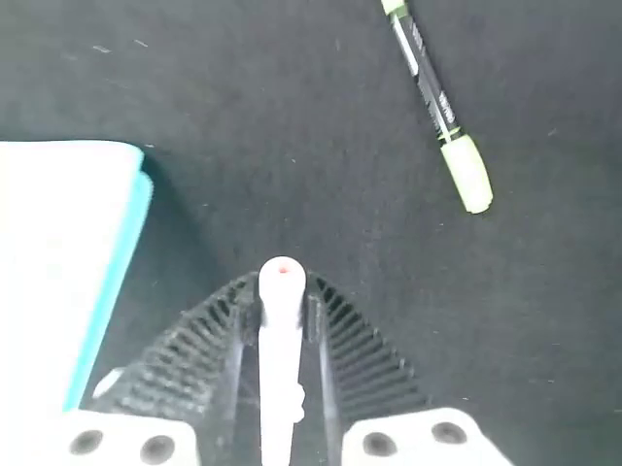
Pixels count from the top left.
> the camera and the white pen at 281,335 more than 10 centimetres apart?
yes
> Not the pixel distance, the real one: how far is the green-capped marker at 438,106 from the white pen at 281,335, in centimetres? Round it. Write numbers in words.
sixteen centimetres
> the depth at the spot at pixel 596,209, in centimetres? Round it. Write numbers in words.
twenty-four centimetres
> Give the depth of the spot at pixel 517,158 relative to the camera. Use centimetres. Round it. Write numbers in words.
twenty-four centimetres
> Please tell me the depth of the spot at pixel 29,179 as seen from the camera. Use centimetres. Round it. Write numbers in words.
twenty-five centimetres
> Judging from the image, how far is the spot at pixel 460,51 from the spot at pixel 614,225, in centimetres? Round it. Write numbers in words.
thirteen centimetres
